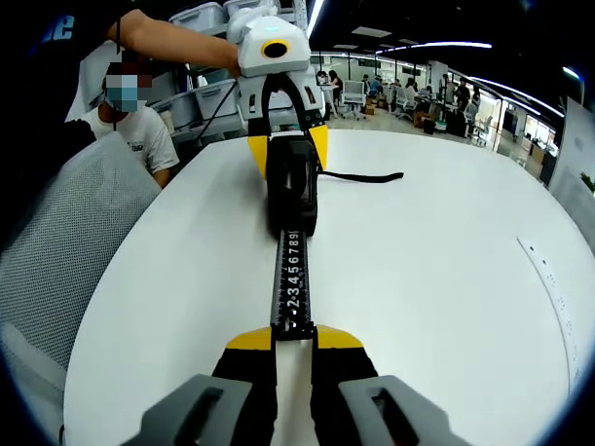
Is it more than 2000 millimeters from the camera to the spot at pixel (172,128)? No
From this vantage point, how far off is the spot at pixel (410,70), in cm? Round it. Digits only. 392
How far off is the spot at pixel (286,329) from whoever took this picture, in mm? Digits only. 117
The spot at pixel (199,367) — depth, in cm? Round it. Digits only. 11
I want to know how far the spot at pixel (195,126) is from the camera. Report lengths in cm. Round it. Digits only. 101
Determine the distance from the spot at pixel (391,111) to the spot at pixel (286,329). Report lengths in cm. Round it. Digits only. 558
